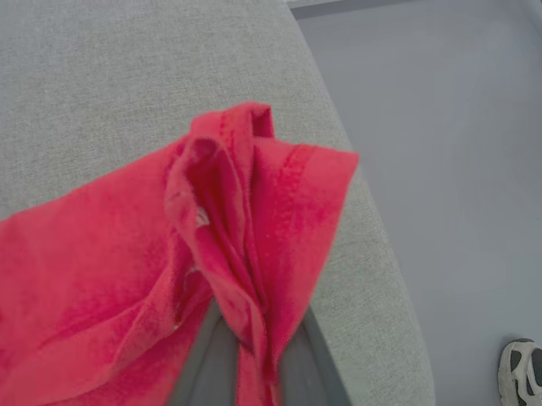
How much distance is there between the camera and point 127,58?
0.227 metres

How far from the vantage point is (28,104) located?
200mm

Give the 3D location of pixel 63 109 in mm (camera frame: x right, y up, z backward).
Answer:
(-162, 73, -202)

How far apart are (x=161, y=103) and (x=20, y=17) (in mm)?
172

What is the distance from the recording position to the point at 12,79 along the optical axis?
205 mm

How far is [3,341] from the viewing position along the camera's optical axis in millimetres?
141

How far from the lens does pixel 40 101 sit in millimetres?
202

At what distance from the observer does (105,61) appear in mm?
223

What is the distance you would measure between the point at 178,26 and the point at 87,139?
0.136 meters

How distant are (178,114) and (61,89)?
0.098 meters

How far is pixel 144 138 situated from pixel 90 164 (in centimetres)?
4.2

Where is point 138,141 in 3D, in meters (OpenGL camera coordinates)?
(-0.100, 0.047, -0.202)

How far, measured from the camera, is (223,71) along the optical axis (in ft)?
0.757

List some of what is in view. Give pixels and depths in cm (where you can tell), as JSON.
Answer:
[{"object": "cushion", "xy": [60, 84], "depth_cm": 20.9}, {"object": "bunched garment", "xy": [88, 270]}]

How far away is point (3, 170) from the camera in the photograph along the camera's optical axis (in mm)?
181
